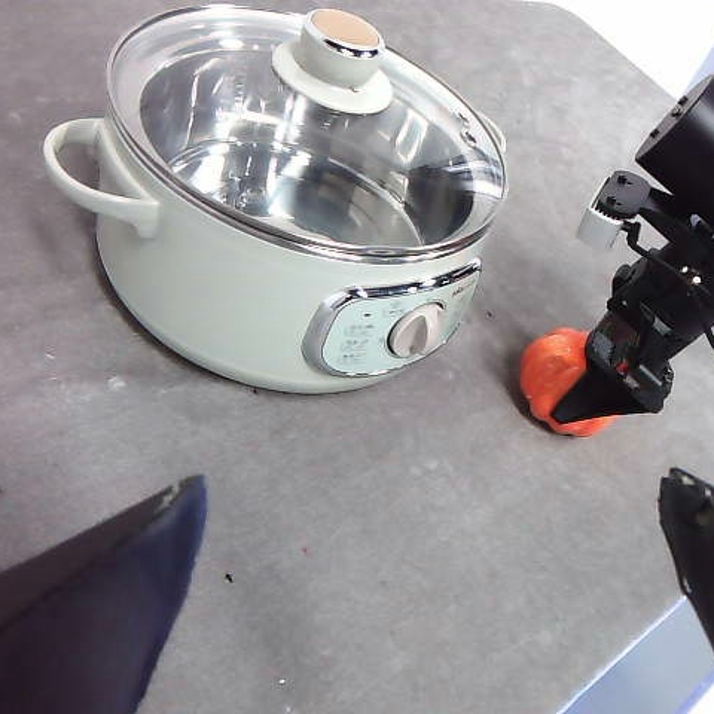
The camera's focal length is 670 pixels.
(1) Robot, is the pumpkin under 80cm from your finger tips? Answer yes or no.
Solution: yes
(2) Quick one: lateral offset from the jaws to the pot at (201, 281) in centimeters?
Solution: left: 12.6cm
